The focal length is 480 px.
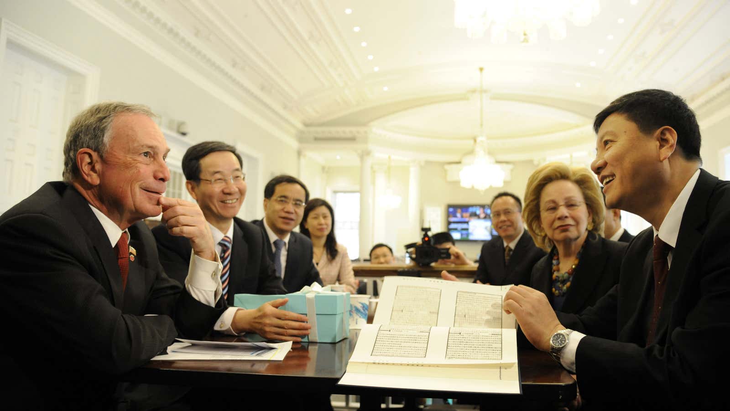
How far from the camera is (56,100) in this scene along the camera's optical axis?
406cm

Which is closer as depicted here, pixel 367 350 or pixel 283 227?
pixel 367 350

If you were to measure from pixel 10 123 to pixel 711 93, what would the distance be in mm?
8203

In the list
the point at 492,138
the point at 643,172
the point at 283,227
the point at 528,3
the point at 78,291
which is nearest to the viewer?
the point at 78,291

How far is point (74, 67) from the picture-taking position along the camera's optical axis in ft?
13.0

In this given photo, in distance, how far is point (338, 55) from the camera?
22.9 ft

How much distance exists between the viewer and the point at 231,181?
6.94 ft

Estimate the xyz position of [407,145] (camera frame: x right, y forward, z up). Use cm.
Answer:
(99, 1125, 140)

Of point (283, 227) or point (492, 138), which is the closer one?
point (283, 227)

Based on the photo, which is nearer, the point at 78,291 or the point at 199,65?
the point at 78,291

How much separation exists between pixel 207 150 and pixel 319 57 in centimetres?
512

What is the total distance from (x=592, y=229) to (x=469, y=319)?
975 millimetres

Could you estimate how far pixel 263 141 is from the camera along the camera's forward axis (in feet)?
26.3

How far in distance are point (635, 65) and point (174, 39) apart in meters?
6.22

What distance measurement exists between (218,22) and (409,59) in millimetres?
3072

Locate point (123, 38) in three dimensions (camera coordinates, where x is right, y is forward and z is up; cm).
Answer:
(-230, 455, 159)

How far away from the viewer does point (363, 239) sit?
1004cm

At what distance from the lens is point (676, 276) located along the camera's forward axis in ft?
3.40

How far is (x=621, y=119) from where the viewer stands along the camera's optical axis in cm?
125

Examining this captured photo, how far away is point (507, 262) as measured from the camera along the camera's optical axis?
326 cm

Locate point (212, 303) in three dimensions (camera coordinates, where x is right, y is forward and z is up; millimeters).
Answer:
(-453, 1423, -293)

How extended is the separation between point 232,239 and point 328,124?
7792 mm

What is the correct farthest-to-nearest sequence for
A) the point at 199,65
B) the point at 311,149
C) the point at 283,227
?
the point at 311,149, the point at 199,65, the point at 283,227
